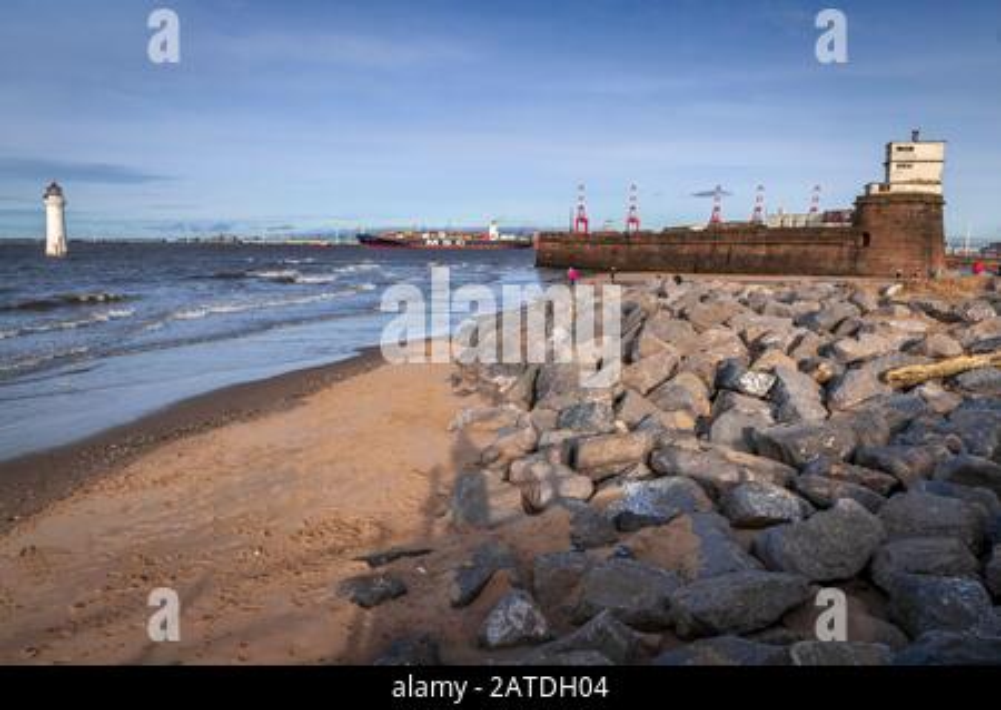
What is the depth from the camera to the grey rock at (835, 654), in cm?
276.8
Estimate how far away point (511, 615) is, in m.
3.432
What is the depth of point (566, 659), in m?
2.883
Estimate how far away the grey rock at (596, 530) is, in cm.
440.2
